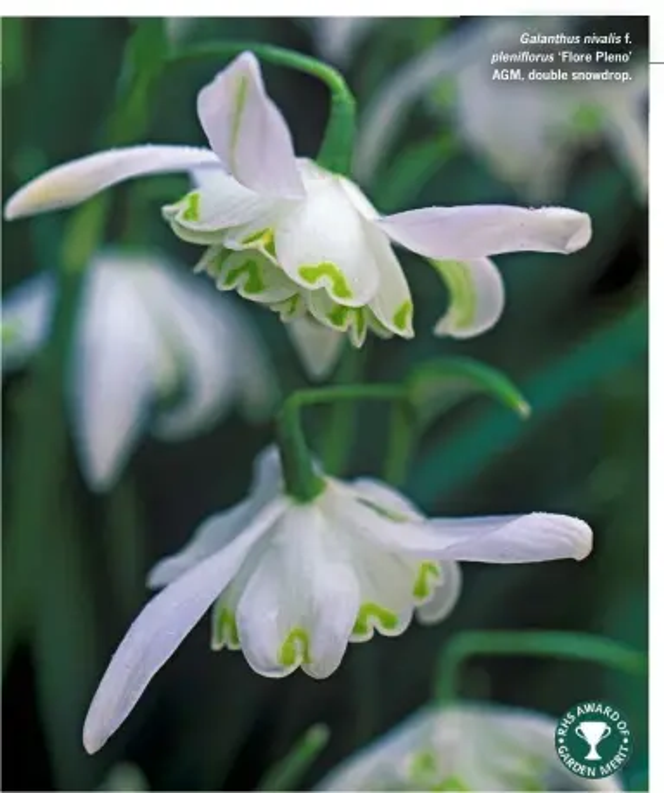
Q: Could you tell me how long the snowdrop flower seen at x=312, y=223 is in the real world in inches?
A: Approx. 1.5 inches.
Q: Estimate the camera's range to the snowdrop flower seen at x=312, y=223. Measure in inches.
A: Approx. 5.9 inches.
